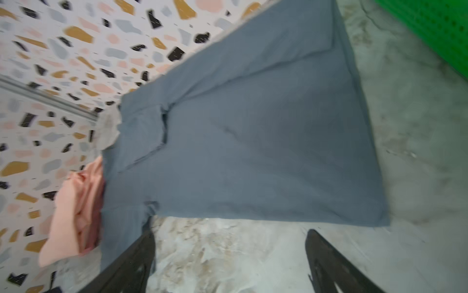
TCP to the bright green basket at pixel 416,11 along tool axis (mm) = 147
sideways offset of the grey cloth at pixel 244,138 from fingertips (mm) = 27 to the right
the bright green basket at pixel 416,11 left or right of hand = right
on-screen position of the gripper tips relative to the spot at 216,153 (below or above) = below
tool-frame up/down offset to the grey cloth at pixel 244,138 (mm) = 30 down
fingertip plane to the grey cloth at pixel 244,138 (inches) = 7.6
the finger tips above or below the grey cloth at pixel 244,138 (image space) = below
